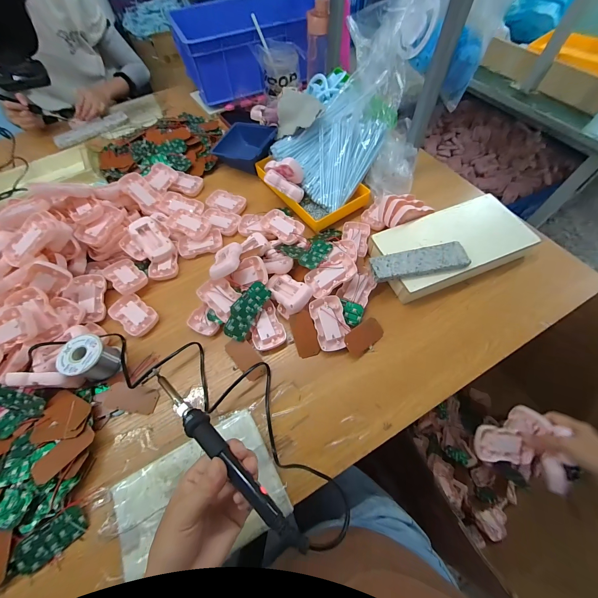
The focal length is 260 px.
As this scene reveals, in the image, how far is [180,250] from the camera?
532 millimetres

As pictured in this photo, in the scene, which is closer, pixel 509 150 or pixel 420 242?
pixel 420 242

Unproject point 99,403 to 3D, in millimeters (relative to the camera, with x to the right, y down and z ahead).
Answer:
(-306, 161, 405)

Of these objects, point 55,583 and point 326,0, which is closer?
point 55,583

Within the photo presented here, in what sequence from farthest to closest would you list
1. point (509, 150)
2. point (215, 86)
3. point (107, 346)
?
point (509, 150), point (215, 86), point (107, 346)

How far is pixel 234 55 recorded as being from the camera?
2.290 feet

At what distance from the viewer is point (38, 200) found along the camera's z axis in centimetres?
47.3

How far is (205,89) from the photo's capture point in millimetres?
741

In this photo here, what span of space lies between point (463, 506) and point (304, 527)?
775 mm

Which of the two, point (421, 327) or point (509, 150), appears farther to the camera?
point (509, 150)

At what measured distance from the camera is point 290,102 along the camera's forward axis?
589mm

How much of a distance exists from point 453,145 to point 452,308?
1104 millimetres

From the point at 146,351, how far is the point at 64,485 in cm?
19.1

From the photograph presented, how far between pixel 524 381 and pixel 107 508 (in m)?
1.29

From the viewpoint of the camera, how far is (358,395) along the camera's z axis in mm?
398

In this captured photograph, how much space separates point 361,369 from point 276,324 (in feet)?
0.51

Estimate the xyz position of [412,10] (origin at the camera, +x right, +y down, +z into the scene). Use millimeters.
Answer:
(195, -496, 454)

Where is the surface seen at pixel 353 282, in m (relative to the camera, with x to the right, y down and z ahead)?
(0.097, -0.029, 0.475)

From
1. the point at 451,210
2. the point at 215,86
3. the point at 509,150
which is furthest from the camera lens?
the point at 509,150

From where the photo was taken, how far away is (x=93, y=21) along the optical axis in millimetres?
787

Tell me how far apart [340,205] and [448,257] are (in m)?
0.23

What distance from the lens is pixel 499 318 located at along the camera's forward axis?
0.44 meters

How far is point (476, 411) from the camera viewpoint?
1005mm
